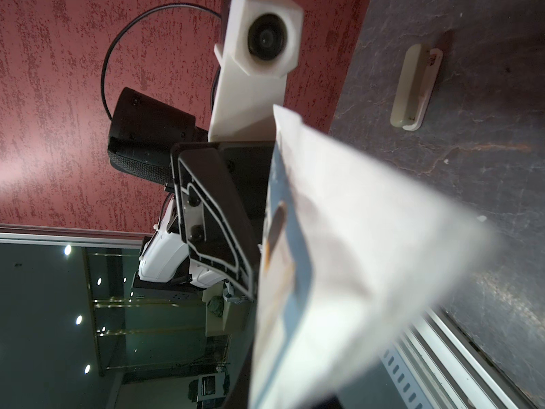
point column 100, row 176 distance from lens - 60.3 centimeters
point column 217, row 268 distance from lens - 12.8 centimeters
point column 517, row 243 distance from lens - 22.0 centimeters
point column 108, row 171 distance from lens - 60.3 centimeters
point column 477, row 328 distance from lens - 24.7 centimeters
